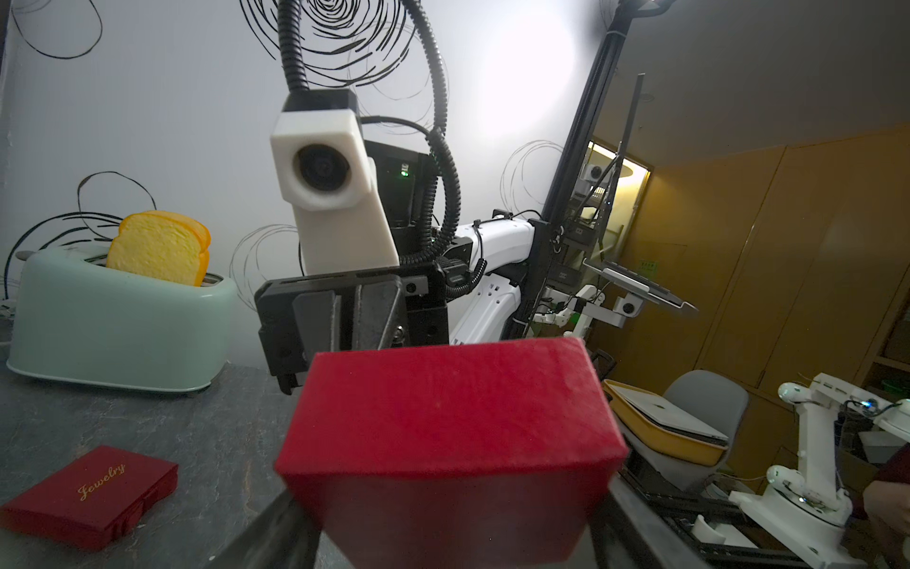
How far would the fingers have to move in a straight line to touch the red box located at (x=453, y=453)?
1.4 inches away.
